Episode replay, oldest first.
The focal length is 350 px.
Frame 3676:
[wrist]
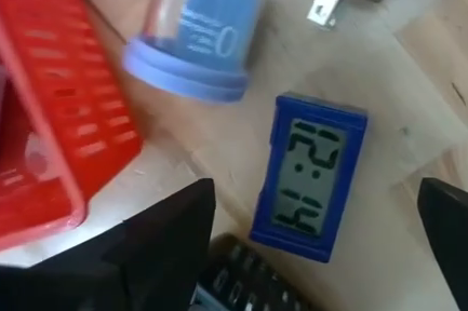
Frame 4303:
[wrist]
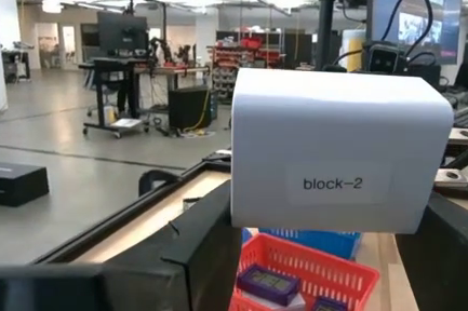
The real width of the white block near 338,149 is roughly four centimetres.
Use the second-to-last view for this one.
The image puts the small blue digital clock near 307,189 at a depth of thirteen centimetres.
